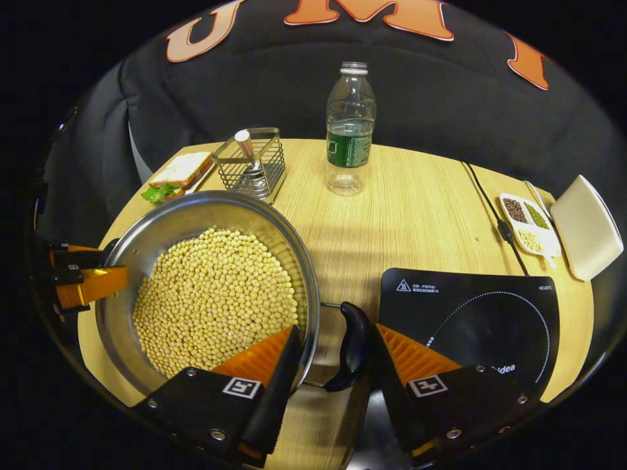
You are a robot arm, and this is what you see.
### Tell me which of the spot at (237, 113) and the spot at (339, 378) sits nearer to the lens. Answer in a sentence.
It looks like the spot at (339, 378) is nearer.

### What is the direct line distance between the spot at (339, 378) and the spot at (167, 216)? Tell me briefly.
~9.1 inches

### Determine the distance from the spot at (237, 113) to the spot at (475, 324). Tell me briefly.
Roughly 26.4 inches.

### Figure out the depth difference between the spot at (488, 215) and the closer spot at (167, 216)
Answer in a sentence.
The spot at (488, 215) sits 3.5 inches further back.

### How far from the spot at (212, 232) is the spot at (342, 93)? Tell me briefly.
roughly 9.1 inches

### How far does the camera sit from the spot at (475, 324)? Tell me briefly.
Somewhere near 5.2 inches.

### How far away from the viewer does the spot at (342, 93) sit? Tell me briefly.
7.4 inches, roughly.

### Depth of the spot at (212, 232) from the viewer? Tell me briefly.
8.3 inches, roughly.

